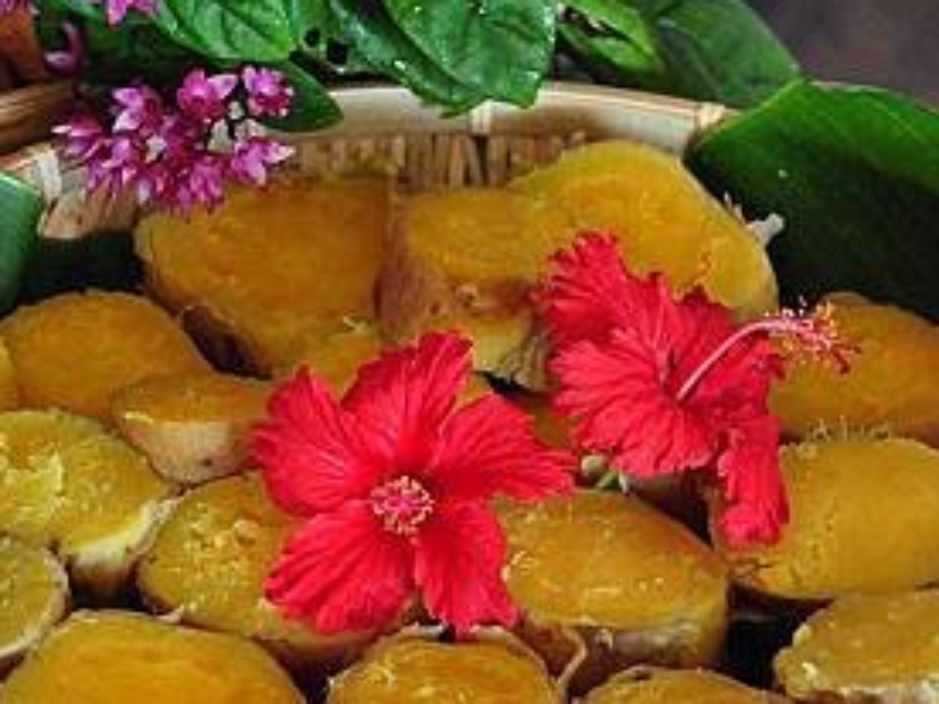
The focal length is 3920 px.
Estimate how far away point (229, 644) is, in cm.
103.0
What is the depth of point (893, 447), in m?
1.095
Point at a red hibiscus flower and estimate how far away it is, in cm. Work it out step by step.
Pixel: (399, 491)
Opposite edges: (304, 620), (467, 345)
Size in pixels = √((467 − 304)² + (620 − 345)²) = 320 px
Real size ≈ 8.5 cm
Depth = focal length × real size / size in pixels = 3920 × 8.5 / 320 = 104.1 cm
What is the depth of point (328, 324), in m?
1.147
